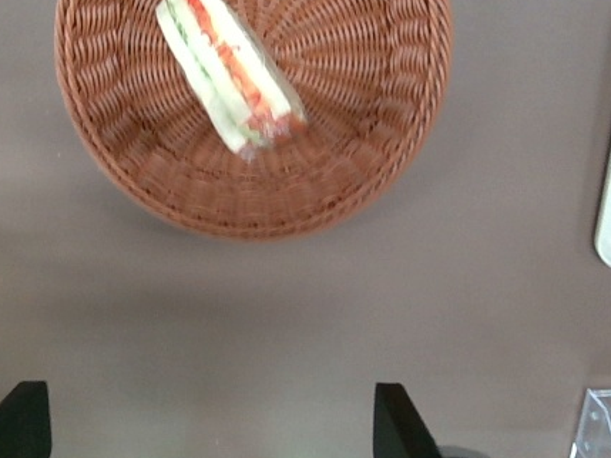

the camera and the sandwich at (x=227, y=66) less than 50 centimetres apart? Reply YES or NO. YES
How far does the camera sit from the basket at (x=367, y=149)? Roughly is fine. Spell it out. forty-six centimetres
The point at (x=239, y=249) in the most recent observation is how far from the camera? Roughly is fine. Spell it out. fifty-two centimetres
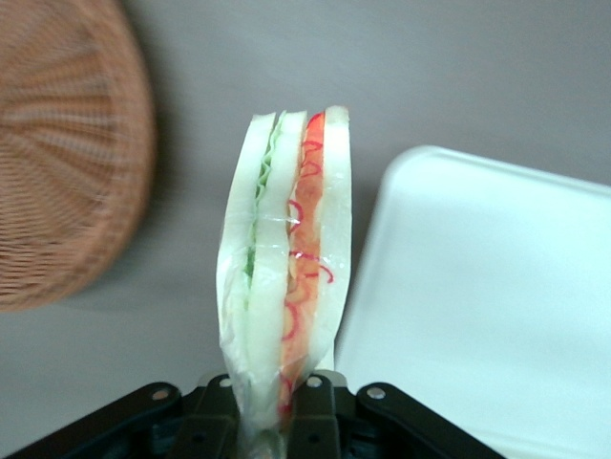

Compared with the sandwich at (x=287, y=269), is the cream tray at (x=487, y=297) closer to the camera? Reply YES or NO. NO
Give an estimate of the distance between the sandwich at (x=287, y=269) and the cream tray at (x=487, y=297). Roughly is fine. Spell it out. twenty-five centimetres
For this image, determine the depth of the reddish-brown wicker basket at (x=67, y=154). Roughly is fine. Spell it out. twenty-eight centimetres
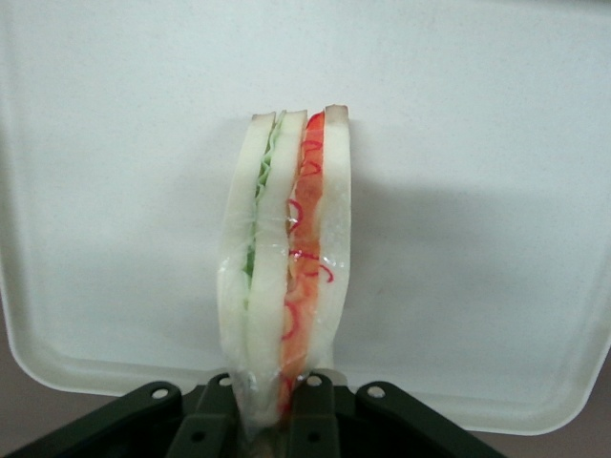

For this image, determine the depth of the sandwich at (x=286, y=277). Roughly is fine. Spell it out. thirteen centimetres
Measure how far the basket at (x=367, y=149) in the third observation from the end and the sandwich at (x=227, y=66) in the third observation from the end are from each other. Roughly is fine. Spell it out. fifteen centimetres
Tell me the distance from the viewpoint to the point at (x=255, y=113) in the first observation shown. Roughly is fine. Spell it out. thirty-five centimetres
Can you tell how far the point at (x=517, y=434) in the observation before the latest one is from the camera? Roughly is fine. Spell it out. thirty-five centimetres
